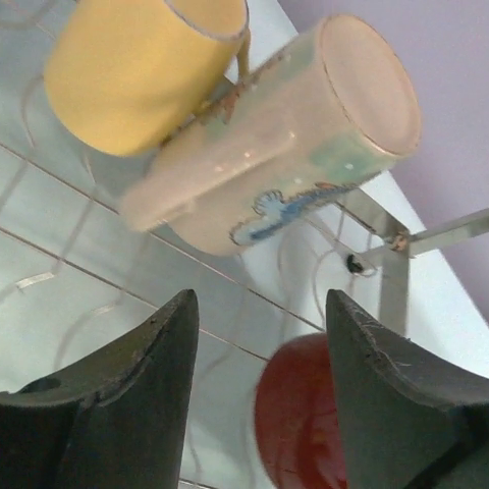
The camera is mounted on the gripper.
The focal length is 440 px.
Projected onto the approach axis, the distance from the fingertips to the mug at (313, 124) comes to 7.8cm.
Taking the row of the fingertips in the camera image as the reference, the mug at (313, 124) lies above it.
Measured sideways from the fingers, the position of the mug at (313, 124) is 2.2cm to the right.
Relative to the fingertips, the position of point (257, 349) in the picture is lower.
